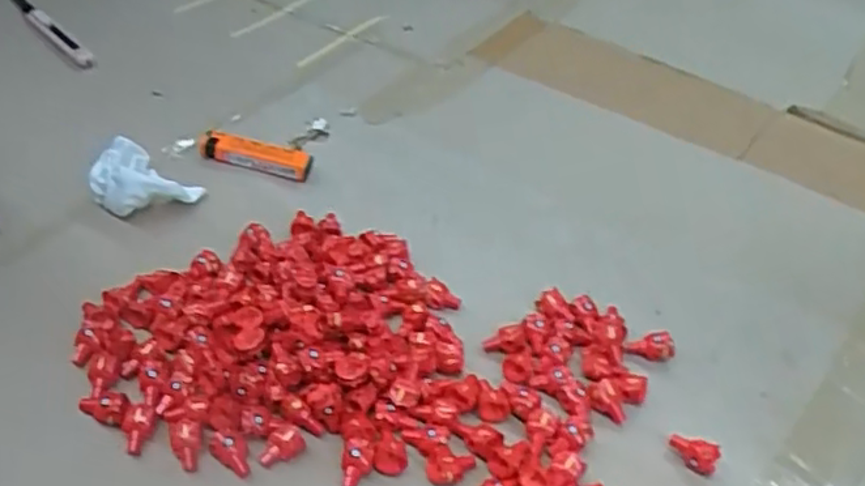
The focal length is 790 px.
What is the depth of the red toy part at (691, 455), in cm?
42.3
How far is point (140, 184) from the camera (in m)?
0.506
